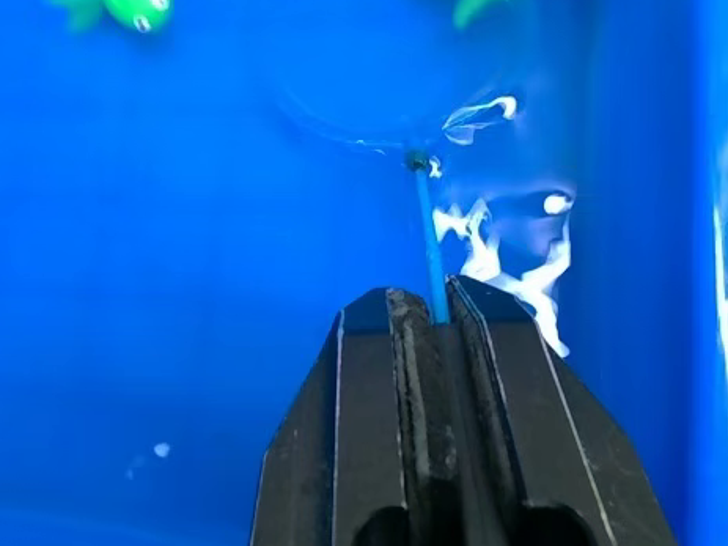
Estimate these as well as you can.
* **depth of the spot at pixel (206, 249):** 15.6 cm.
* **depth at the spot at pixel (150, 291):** 15.7 cm.
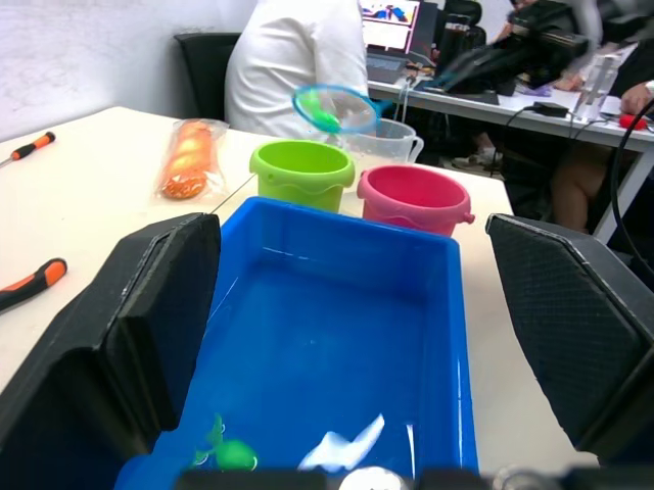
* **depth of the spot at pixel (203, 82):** 97.2 cm.
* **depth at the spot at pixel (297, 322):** 34.0 cm.
